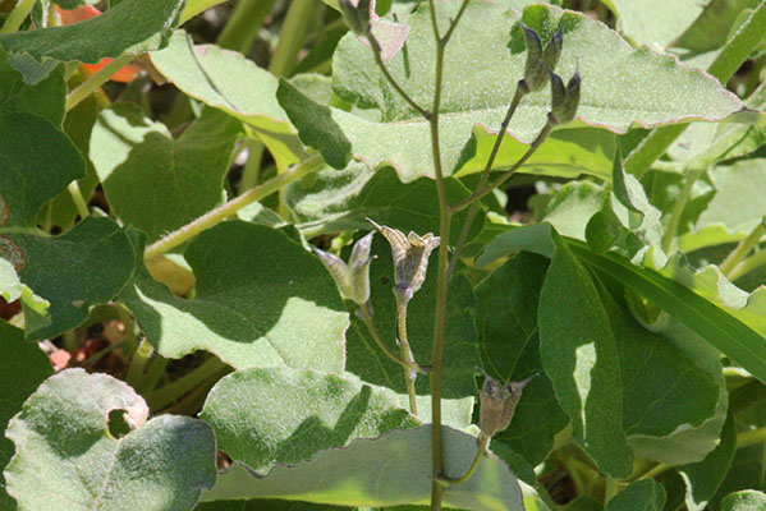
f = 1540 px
Question: checking depth order, the plant stem at 485,178 or the yellow-green stem at 232,207 nearer the camera?
1: the plant stem
2: the yellow-green stem
Answer: 1

Question: how far away is the shaded leaf at 246,302 from the camera in this shot
1: 22.5 centimetres
2: 34.7 centimetres
Answer: 2

Question: What depth does the camera see the seed pod at 499,404 at?
1: 26.2 centimetres
2: 17.0 centimetres
Answer: 1

Question: I'd like the distance from the camera to the broad green leaf at 582,360.
1: 58.9 centimetres
2: 172.0 centimetres
3: 100.7 centimetres
4: 34.5 centimetres
Answer: 4

Question: How much is the distance from the shaded leaf at 246,302 to the yellow-green stem at 232,207?
1: 1.7 centimetres
2: 2.5 centimetres
3: 3.7 centimetres
Answer: 3

Question: What is the Euclidean distance between the seed pod at 499,404 and the spot at 320,318?
1: 3.9 centimetres
2: 8.4 centimetres
3: 0.8 centimetres
4: 1.8 centimetres
Answer: 2

Question: Estimate the camera's range to the spot at 693,438.
1: 12.2 centimetres
2: 21.0 centimetres
3: 36.2 centimetres
Answer: 3

